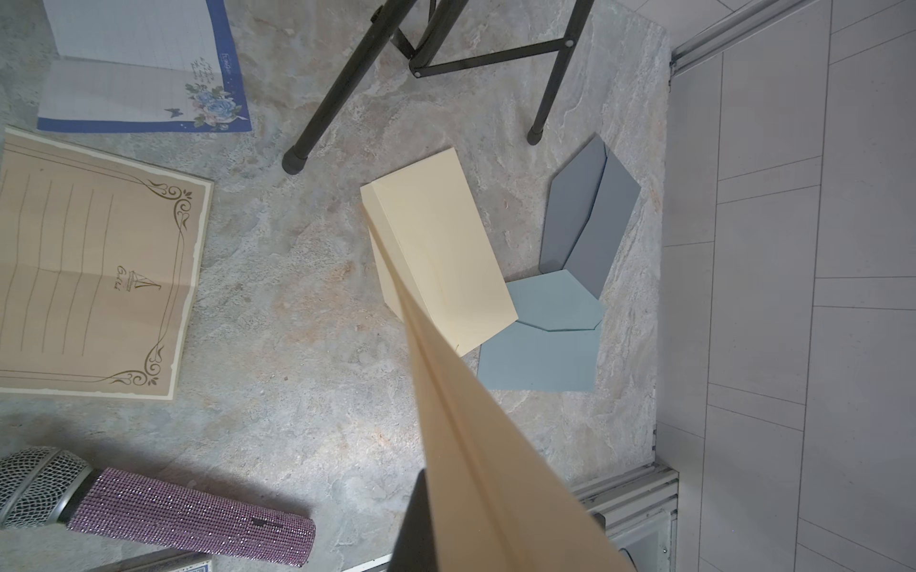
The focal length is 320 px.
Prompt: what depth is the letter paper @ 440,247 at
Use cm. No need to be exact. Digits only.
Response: 38

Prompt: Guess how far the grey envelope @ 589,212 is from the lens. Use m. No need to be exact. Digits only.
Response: 0.48

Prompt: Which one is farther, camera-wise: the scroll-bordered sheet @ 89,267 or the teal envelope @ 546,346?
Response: teal envelope

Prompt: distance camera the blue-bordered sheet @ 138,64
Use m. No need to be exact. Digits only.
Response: 0.26

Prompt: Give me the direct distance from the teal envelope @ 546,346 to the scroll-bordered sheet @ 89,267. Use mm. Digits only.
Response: 485

